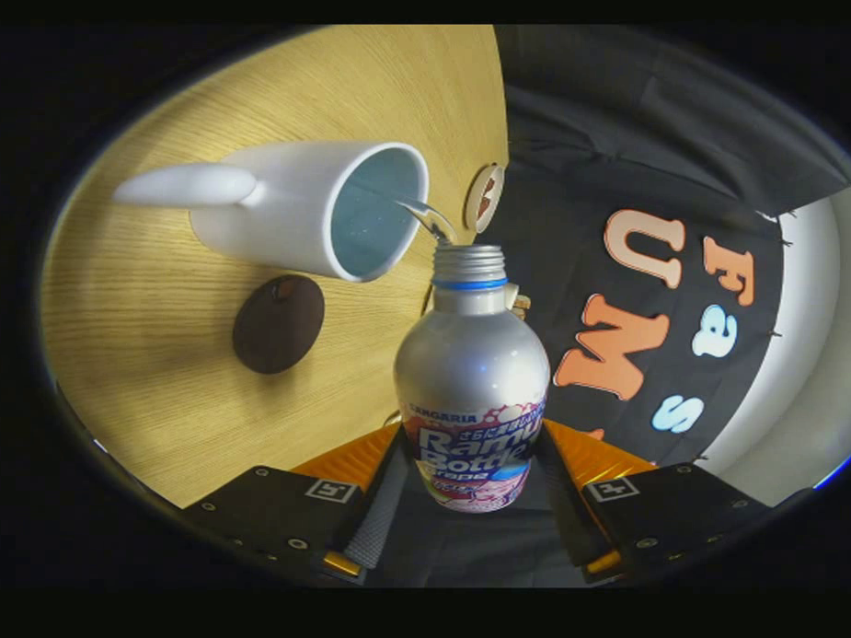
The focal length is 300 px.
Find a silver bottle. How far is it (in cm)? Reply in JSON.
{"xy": [471, 371], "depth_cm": 10.2}
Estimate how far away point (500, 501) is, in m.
0.13
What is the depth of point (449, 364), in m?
0.10
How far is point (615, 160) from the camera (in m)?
0.77
